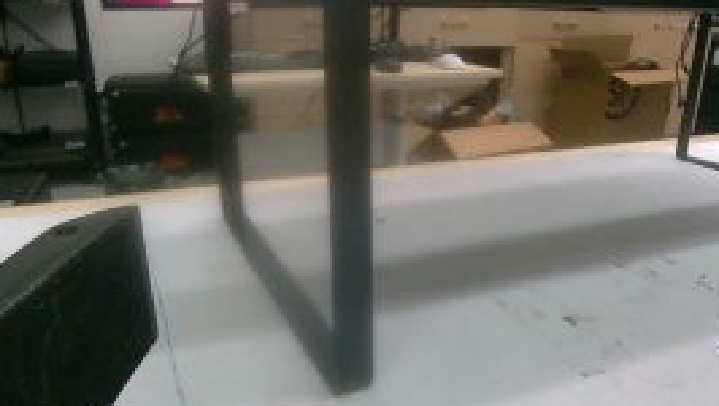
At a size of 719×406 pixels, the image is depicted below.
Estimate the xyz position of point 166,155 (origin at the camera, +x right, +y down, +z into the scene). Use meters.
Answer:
(-0.850, -0.209, 2.622)

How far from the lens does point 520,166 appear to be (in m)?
0.512

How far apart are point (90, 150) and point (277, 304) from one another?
2570 millimetres

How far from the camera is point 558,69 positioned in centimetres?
283.9

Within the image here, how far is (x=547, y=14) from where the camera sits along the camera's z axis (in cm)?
281.6

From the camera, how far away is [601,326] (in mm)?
261

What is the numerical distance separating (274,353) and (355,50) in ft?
0.427

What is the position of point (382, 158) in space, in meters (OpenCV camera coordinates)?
(0.078, -0.147, 1.944)

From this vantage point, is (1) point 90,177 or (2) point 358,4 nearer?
(2) point 358,4

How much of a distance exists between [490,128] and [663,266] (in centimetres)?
217.6

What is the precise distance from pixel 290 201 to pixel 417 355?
3.37 inches

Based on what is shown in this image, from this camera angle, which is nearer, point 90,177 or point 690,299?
point 690,299

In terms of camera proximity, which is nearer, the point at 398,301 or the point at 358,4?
the point at 358,4

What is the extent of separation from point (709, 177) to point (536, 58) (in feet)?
8.311

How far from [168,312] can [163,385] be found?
0.056 metres

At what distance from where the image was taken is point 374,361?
0.777 ft

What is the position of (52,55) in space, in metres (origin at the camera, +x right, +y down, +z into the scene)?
(-1.348, -0.649, 2.624)

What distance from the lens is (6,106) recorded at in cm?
275.2

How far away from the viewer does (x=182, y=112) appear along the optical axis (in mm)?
2562

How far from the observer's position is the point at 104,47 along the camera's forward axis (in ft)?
9.312

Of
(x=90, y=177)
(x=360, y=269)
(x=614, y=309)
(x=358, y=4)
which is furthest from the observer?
(x=90, y=177)

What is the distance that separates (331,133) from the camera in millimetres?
188

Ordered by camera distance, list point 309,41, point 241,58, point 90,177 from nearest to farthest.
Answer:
point 309,41 < point 241,58 < point 90,177
